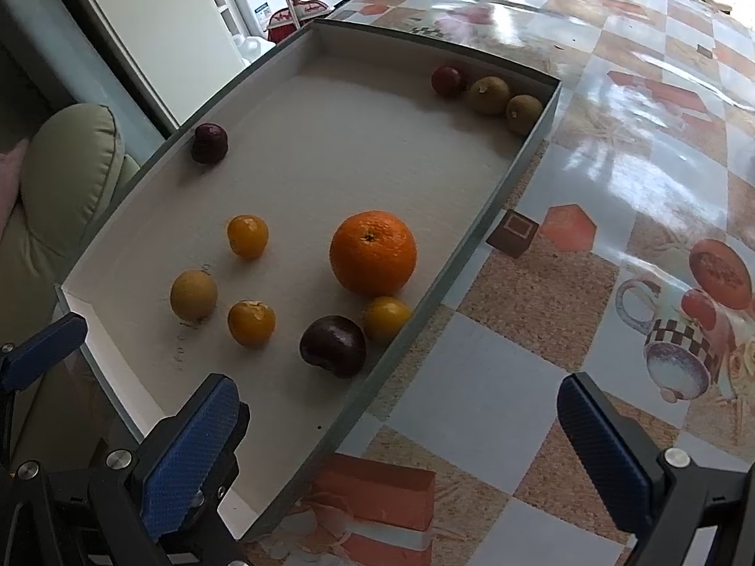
With respect to the picture, does the white tray located at <295, 441> head down or up to reach the tan round fruit located at <194, 295>?
Up
Should the white tray located at <295, 441> go down or up in the frame in order to reach the dark plum?
Up
From what you can see, is the dark plum narrow enough to fit between fingers opened to 2 inches?
Yes
Considering only horizontal position, should the tan round fruit located at <194, 295> be moved right or left to be centred in the frame?
Right
With the tan round fruit located at <194, 295> as reference, answer right or left: where is the dark plum in the image?
Right
